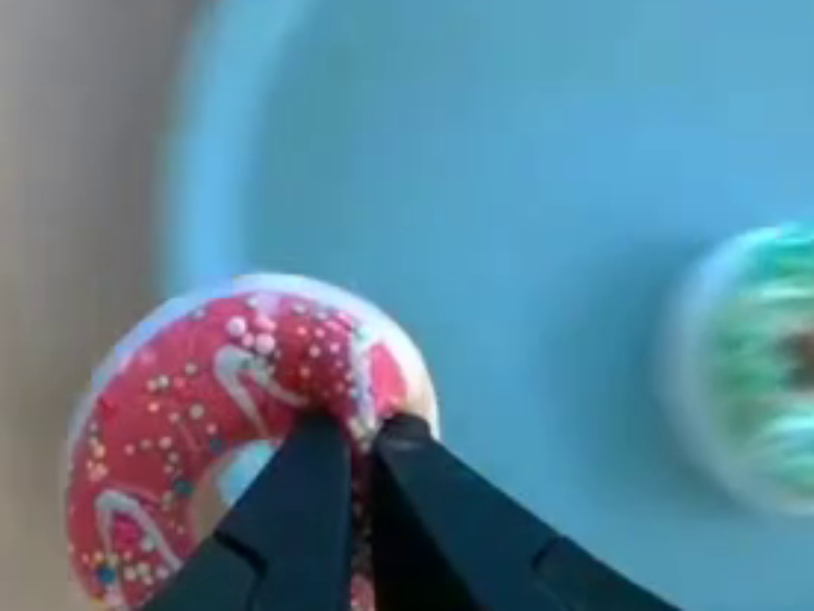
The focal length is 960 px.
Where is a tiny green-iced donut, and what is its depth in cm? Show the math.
Location: (809, 346)
Endpoints: (811, 228), (811, 509)
Size in the image = 509 - 228 = 281 px
Physical size ≈ 5.2 cm
Distance from the camera = focal length × physical size / size in the image = 960 × 5.2 / 281 = 17.8 cm
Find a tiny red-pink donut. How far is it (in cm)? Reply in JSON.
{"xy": [261, 349], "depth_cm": 11.1}
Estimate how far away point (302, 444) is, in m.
0.10
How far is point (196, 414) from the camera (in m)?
0.11
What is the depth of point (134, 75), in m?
0.17
